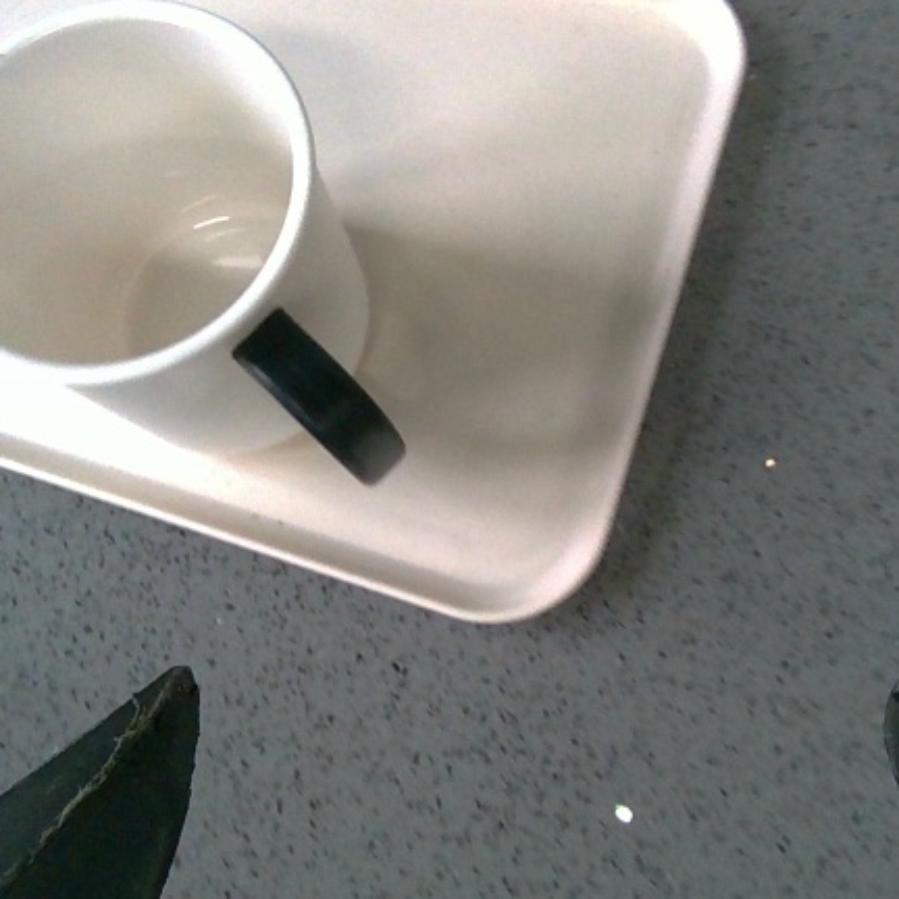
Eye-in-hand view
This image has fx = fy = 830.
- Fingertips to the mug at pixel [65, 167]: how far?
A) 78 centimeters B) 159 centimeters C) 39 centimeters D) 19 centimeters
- D
